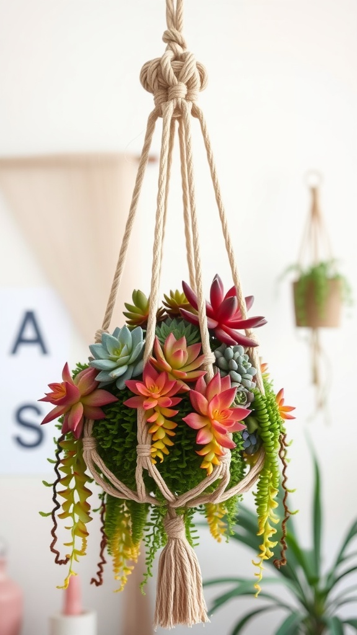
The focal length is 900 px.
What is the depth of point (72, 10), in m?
2.515
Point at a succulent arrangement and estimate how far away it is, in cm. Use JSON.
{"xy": [171, 427], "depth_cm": 110.4}
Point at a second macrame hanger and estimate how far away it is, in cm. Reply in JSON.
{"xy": [311, 258], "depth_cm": 250.2}
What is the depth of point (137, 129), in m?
2.494
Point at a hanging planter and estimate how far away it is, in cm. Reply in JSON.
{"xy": [318, 297], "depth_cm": 232.5}
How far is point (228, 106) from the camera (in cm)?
250.7
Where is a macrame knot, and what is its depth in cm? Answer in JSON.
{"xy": [174, 73], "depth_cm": 124.6}
